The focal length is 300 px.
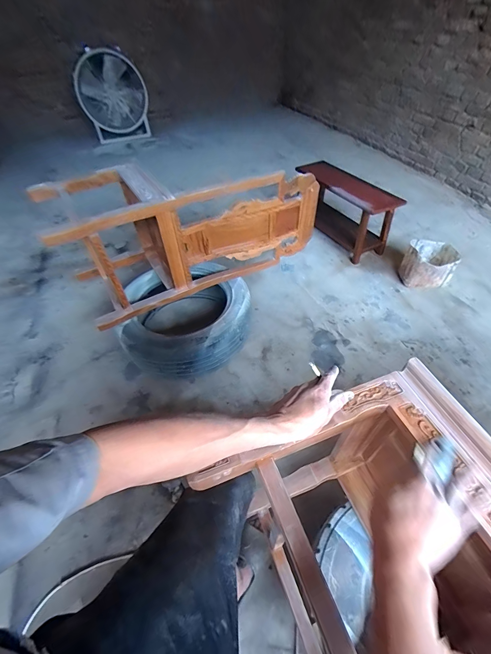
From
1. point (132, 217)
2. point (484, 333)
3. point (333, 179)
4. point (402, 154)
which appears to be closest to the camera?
point (132, 217)

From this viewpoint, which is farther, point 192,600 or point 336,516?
point 336,516

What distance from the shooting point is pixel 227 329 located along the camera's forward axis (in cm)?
114.9

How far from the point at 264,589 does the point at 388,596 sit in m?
0.651

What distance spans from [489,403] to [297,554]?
1055 millimetres

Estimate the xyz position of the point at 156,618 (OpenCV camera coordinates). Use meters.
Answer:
(-0.121, 0.396, 0.406)

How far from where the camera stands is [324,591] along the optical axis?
35.5 centimetres

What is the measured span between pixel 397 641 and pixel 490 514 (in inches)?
8.51

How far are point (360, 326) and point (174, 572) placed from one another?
118.5 centimetres

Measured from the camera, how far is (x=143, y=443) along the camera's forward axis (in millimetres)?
332

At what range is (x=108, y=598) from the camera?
42.8 cm

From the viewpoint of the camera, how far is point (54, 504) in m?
0.253

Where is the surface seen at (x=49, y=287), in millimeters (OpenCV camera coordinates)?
(-1125, -224, 1717)

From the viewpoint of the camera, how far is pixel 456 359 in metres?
1.200

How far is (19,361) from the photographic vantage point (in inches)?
53.01

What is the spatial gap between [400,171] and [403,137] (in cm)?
26.5

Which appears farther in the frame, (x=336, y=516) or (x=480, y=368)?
(x=480, y=368)

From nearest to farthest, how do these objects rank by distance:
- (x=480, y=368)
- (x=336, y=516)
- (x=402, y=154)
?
(x=336, y=516) < (x=480, y=368) < (x=402, y=154)

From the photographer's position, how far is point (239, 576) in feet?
2.357

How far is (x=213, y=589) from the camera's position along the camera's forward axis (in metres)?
0.435

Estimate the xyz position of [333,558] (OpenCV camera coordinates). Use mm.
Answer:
(204, 537, 693)

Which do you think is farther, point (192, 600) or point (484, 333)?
point (484, 333)

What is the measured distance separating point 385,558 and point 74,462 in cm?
33.5
